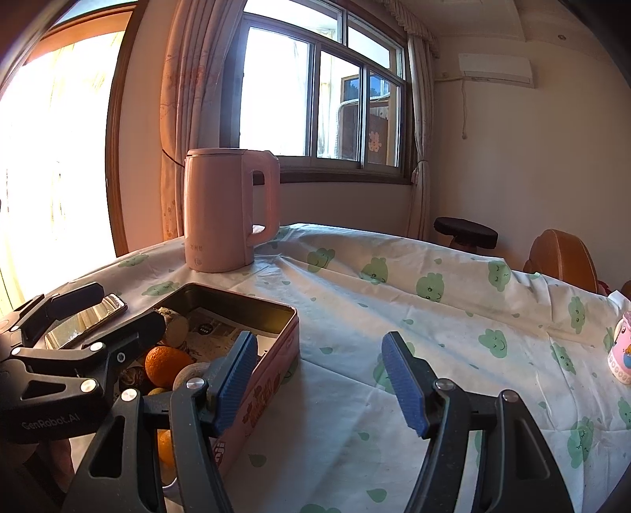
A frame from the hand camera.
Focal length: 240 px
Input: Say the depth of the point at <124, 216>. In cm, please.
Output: ~77.2 cm
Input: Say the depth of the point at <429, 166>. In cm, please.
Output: ~201.0 cm
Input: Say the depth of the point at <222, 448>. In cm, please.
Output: ~11.1 cm
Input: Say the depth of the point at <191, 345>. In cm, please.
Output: ~22.7 cm
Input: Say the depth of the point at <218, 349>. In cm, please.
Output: ~22.9 cm
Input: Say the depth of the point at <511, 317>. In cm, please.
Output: ~27.0 cm
